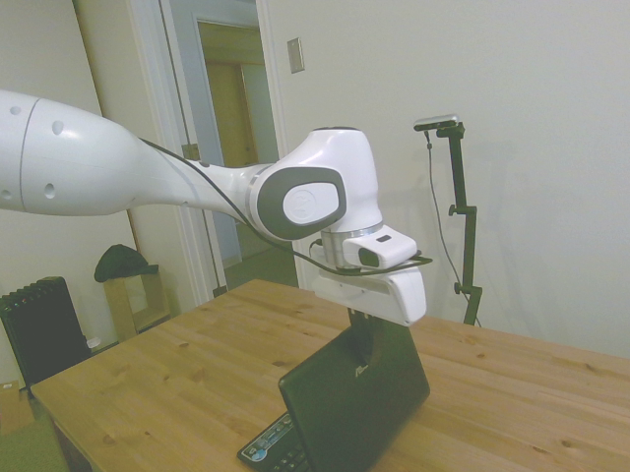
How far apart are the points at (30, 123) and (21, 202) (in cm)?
7.1
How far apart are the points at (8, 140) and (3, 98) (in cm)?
4.1
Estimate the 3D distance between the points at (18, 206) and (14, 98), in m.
0.09
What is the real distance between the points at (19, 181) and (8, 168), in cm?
1.5
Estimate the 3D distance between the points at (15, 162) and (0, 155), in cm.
1.1
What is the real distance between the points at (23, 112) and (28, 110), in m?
0.005
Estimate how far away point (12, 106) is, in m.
0.33
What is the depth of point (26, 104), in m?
0.33
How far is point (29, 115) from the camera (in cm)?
33.4
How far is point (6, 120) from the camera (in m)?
0.32
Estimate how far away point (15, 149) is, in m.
0.32
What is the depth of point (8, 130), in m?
0.32
